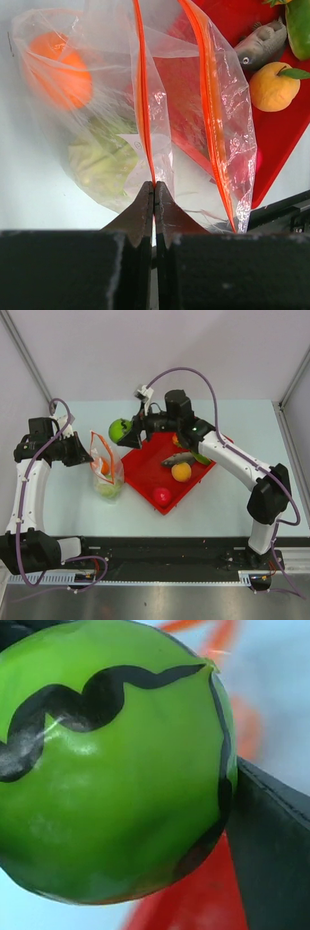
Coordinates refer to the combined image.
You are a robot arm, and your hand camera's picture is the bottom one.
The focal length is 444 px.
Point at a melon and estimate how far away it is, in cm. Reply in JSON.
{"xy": [97, 744], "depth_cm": 10.0}
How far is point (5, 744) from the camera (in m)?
0.105
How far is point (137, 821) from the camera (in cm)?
10.3
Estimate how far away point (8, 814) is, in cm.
10.6
